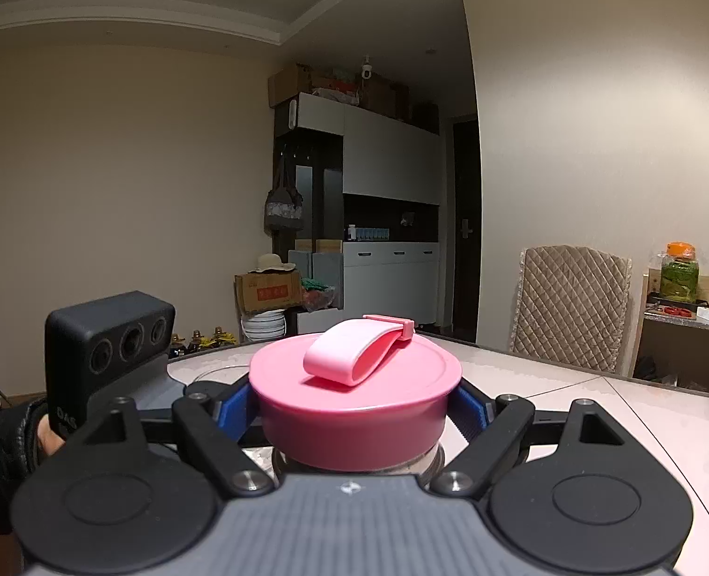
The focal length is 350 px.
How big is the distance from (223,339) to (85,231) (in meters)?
1.18

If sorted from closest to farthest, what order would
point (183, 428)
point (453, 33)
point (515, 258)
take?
point (183, 428)
point (515, 258)
point (453, 33)

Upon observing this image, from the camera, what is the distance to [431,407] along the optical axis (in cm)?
11.3

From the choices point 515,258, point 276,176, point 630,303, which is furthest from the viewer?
point 276,176

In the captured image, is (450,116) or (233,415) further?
(450,116)

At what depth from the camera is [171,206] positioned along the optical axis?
202.0 centimetres

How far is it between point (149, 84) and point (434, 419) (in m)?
2.61

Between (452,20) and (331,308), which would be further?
(331,308)

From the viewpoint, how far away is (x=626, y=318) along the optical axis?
3.185 feet

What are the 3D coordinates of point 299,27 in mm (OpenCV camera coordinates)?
(-360, -1713, 1806)

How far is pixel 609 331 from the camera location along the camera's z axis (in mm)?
916

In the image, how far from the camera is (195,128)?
203.9 cm

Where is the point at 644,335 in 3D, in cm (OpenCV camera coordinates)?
(85.6, 13.1, 76.0)

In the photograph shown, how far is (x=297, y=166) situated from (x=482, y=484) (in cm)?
270.5

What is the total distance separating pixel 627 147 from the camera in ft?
2.95

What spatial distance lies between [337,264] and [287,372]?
2.40m

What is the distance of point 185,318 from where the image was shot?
2153 millimetres

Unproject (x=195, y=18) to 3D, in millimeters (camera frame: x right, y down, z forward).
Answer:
(-1027, -1766, 1577)

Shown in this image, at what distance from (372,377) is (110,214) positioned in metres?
2.30

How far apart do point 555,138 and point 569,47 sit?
441 millimetres

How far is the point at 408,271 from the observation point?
290.6cm

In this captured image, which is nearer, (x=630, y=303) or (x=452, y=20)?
(x=630, y=303)

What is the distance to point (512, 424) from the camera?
0.08 m
